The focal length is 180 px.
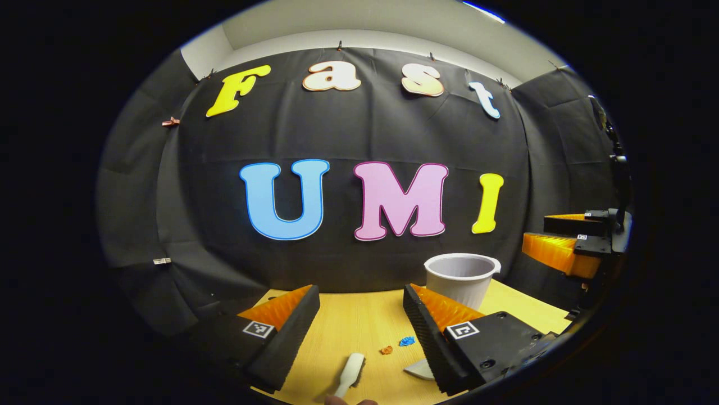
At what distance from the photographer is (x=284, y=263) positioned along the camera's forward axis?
1.731 feet

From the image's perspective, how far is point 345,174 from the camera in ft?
1.66

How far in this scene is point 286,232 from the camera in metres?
0.51

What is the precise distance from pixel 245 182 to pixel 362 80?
1.738ft

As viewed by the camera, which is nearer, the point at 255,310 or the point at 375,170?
the point at 255,310

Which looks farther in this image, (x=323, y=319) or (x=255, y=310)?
(x=323, y=319)

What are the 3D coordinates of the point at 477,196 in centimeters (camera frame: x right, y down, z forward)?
(43.3, -4.0, 55.9)

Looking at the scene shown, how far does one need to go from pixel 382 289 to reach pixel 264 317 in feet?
1.98

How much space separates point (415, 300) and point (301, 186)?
459 millimetres

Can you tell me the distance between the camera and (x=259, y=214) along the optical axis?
486 millimetres

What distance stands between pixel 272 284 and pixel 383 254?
0.42 metres

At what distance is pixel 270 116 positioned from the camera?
44.2 cm

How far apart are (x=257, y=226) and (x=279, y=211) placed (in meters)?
0.10

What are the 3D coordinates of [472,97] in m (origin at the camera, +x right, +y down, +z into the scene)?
(0.477, -0.517, 0.510)

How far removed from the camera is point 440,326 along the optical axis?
0.212 ft

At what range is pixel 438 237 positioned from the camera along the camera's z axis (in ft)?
1.87

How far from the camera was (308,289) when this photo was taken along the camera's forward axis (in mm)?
121

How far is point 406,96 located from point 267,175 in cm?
53.0

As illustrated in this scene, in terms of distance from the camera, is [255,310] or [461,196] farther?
[461,196]

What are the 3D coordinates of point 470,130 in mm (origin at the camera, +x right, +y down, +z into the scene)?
(421, -325, 531)

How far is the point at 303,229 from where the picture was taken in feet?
1.67
